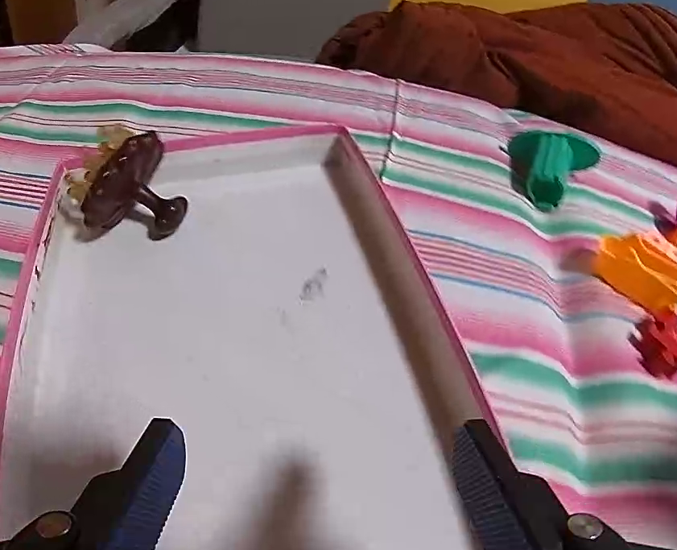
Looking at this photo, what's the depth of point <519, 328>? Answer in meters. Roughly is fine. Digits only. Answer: 0.25
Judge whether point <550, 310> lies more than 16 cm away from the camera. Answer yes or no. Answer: Yes.
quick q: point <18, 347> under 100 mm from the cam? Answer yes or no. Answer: No.
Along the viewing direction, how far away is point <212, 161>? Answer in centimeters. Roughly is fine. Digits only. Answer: 30
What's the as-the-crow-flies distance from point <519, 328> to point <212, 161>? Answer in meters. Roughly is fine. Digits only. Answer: 0.21
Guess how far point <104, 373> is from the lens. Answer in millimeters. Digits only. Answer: 203
